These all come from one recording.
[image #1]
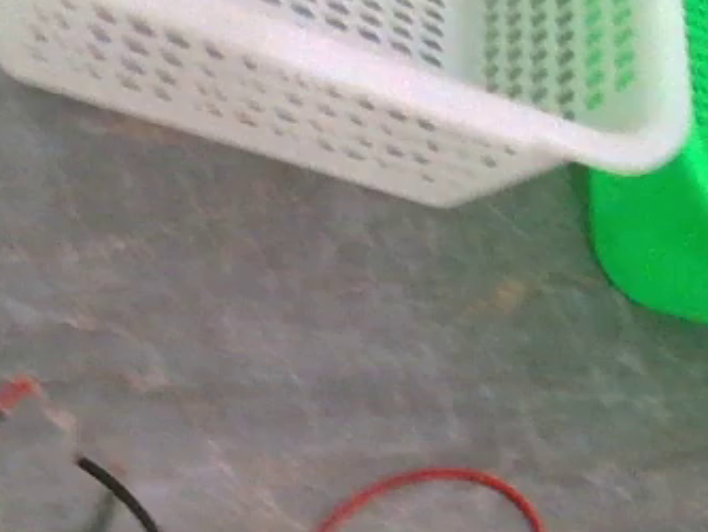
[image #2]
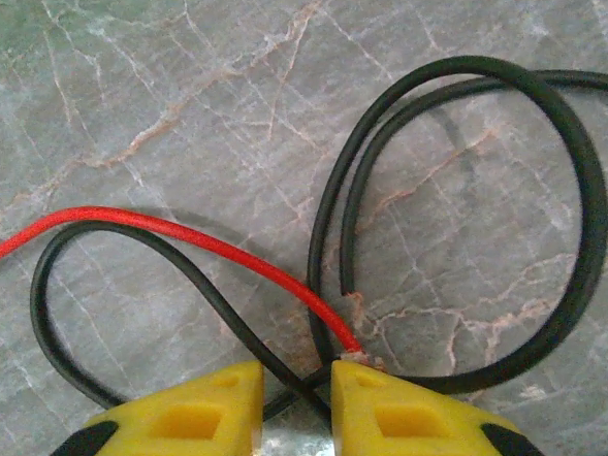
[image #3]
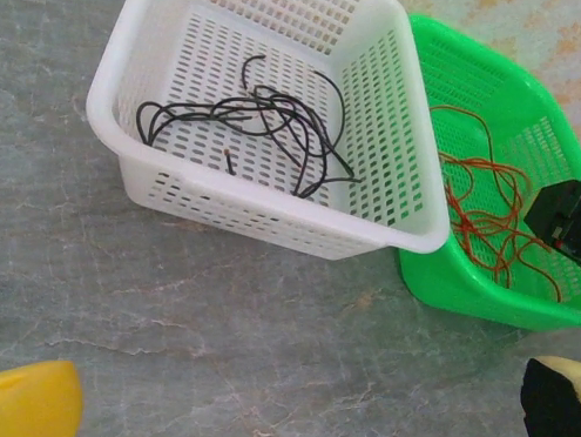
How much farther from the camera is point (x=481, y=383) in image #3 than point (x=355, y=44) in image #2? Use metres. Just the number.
0.331
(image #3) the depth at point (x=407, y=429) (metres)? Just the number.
0.367
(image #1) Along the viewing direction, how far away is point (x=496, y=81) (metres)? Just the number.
0.375
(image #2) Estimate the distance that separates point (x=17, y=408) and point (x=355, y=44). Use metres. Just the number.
0.135
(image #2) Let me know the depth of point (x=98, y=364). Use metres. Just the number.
0.109
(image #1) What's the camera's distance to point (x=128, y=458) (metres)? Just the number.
0.271
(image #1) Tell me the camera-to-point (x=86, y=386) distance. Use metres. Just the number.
0.276
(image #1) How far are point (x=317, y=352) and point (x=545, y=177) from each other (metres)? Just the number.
0.154
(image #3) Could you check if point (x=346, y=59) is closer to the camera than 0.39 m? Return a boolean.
false
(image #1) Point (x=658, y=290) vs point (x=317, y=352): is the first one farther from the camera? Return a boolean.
true
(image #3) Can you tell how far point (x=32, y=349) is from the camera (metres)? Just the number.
0.277
